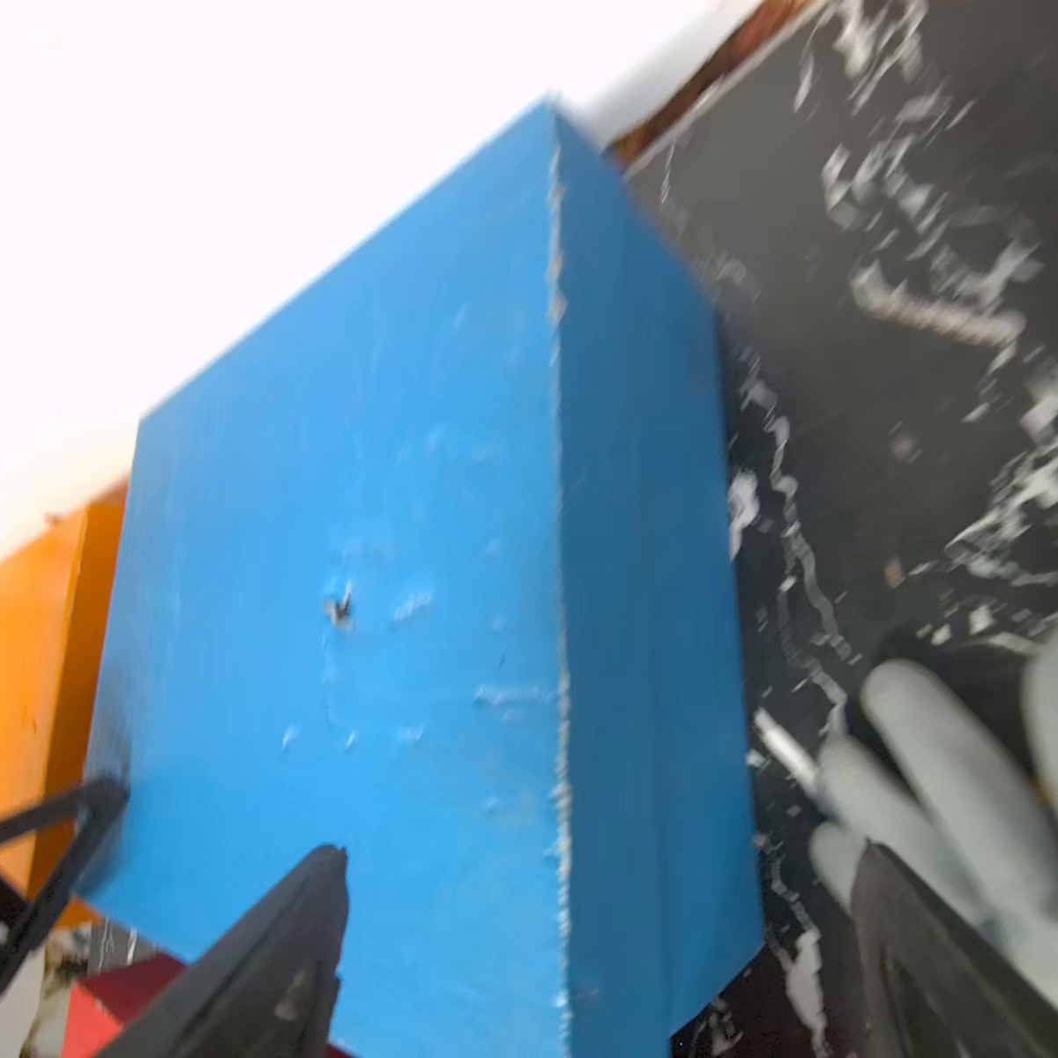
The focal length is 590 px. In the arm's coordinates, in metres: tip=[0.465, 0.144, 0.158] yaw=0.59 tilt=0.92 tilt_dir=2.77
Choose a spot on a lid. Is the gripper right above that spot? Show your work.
Lid: pixel (376, 549)
Spot straight below the gripper: (837, 790)
Gap right in the image ≈ -0.103 m
Gap up in the image ≈ 0.067 m
Image right, in the arm's axes = (cos(yaw), sin(yaw)) = (cos(0.59), sin(0.59)) = (0.831, 0.556)
Image up, in the arm's axes = (-sin(yaw), cos(yaw)) = (-0.556, 0.831)
Move = gap right × image right + gap up × image up = -0.103 × (0.831, 0.556) + 0.067 × (-0.556, 0.831) = (-0.123, -0.002) m
Goal = tip + move = (0.465, 0.144) + (-0.123, -0.002) = (0.342, 0.142) m
Distance to move = √((-0.123)² + (-0.002)²) = 0.123 m
Lined up (within 0.02 m)? 0.123 ≥ 0.02, so no
